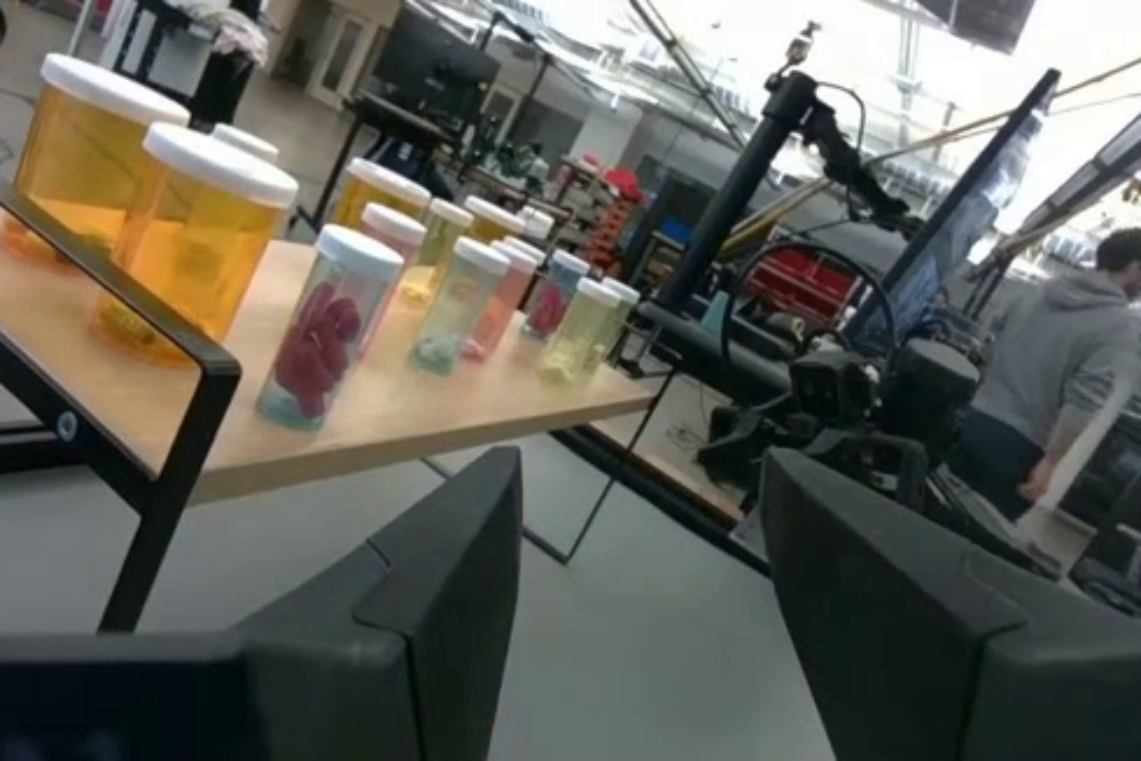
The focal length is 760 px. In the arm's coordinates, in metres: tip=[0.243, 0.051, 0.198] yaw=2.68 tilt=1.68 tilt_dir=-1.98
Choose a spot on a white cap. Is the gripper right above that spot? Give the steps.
White cap: pixel (199, 155)
Where the gripper would land: below the image
Offset right in the image ≈ -0.132 m
Offset up in the image ≈ 0.128 m
Image right, in the arm's axes = (cos(yaw), sin(yaw)) = (cos(2.68), sin(2.68)) = (-0.895, 0.445)
Image up, in the arm's axes = (-sin(yaw), cos(yaw)) = (-0.445, -0.895)
Move = offset right · image right + offset up · image up = -0.132 · (-0.895, 0.445) + 0.128 · (-0.445, -0.895) = (0.061, -0.173) m
Target = tip + move = (0.243, 0.051) + (0.061, -0.173) = (0.304, -0.122) m
Distance to move = √(0.061² + (-0.173)²) = 0.183 m
Lined up (within 0.02 m)? 0.183 ≥ 0.02, so no
